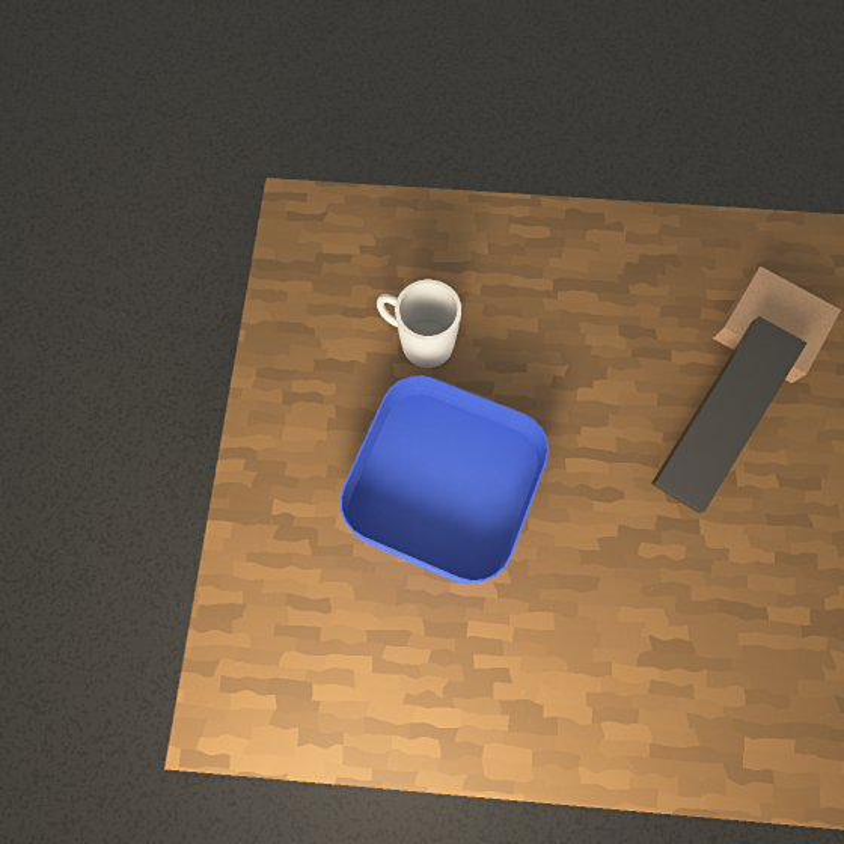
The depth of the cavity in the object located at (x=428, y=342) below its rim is 10 centimetres.
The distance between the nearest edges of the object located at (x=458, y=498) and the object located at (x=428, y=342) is 3 centimetres.
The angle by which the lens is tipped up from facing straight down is 16 degrees.
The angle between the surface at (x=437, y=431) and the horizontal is 0 degrees.
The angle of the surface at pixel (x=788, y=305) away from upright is 90 degrees.
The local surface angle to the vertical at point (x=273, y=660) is 90 degrees.
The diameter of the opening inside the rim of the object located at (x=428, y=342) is 7 centimetres.
